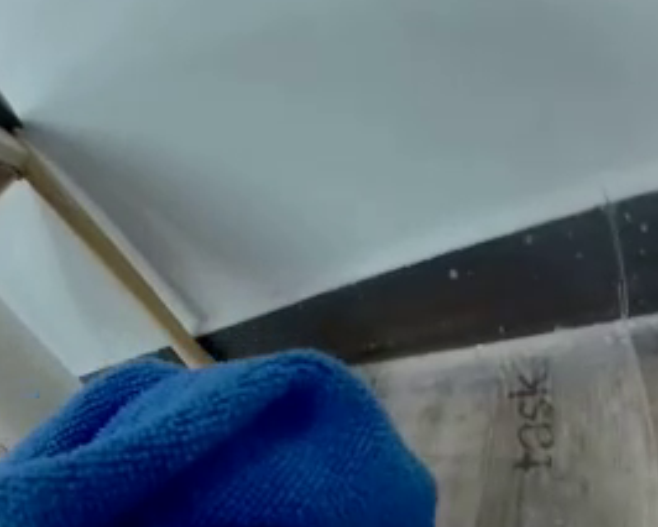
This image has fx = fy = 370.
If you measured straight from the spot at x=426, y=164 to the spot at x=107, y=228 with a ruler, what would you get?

0.313 m

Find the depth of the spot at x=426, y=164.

0.273 m

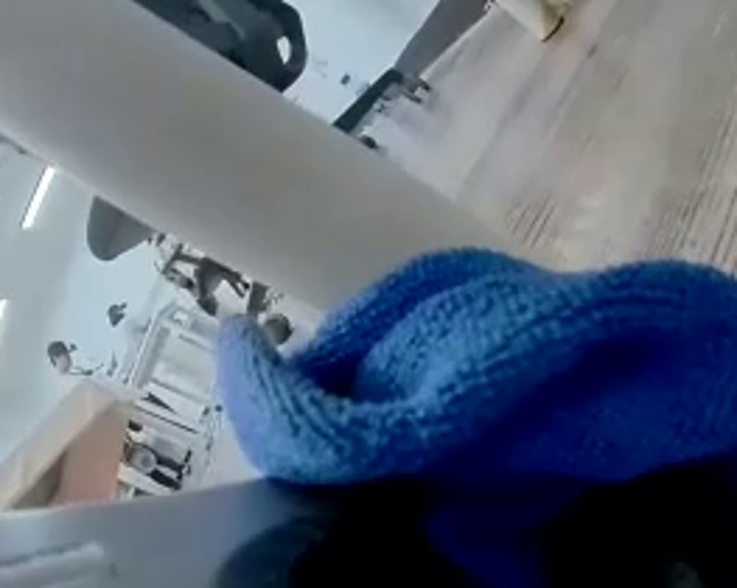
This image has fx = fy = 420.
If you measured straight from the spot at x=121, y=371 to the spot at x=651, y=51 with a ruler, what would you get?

4.624 m

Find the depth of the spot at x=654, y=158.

0.126 m

